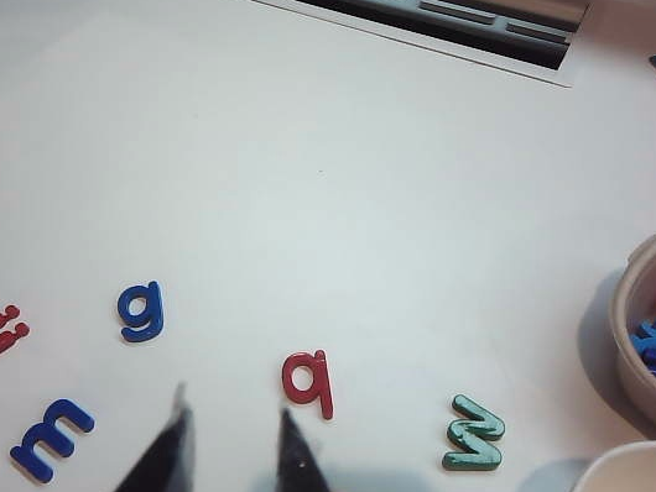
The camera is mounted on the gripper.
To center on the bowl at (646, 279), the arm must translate right.
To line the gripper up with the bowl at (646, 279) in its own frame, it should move 171 mm right and 84 mm down.
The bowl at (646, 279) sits 257 mm from the camera.
